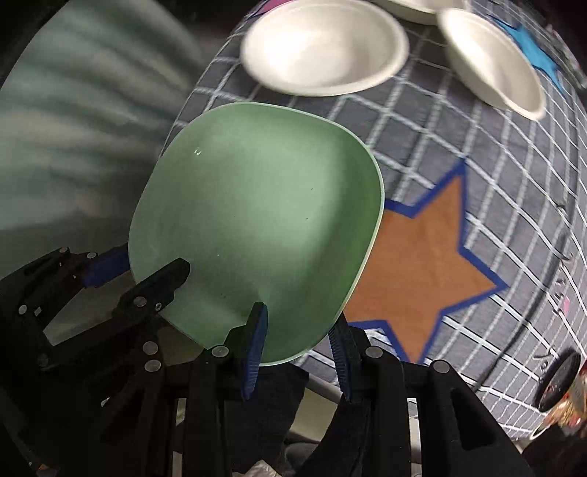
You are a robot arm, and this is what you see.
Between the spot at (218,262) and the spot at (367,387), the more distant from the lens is the spot at (218,262).
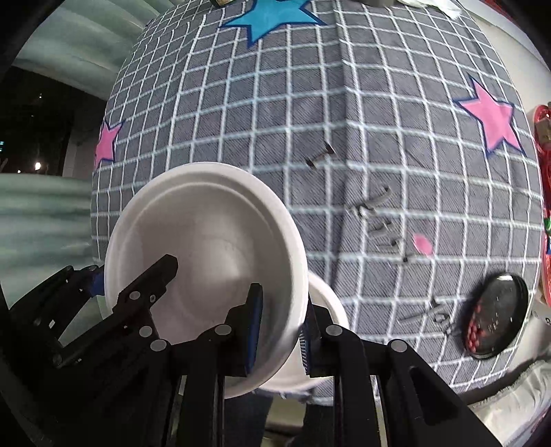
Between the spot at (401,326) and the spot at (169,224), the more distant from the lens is the spot at (401,326).
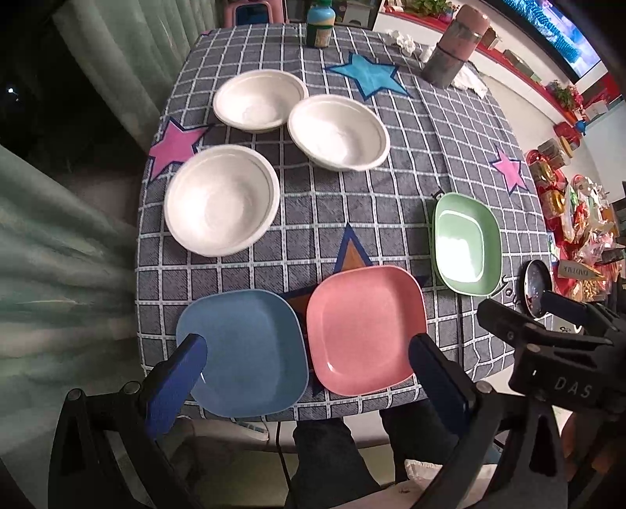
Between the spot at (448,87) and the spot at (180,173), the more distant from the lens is the spot at (448,87).
